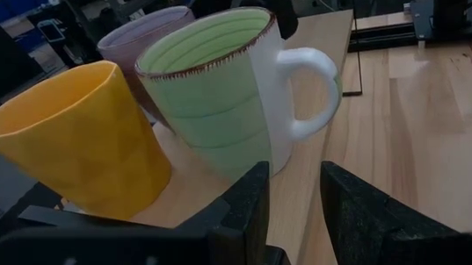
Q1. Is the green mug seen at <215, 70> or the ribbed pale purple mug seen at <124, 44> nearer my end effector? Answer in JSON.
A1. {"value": "green mug"}

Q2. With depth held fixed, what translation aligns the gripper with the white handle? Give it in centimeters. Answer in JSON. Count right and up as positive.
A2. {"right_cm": 0.6, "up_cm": 3.8}

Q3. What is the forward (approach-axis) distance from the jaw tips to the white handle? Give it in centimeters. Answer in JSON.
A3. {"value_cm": 6.5}

